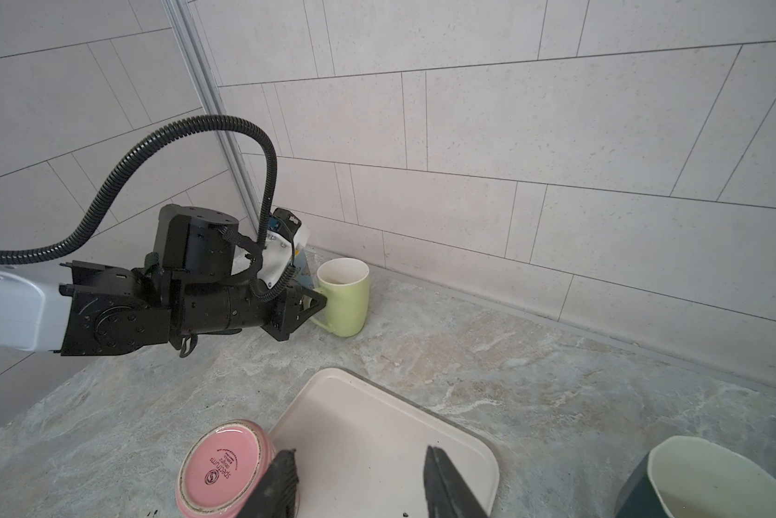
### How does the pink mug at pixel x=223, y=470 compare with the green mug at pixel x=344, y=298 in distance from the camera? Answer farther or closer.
Closer

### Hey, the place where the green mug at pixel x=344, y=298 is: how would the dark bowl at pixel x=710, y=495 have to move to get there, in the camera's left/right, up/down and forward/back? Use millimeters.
Left 307 millimetres, up 141 millimetres, forward 222 millimetres

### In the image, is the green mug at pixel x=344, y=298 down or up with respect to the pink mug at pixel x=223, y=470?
Up

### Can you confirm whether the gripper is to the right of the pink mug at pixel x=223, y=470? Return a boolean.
True

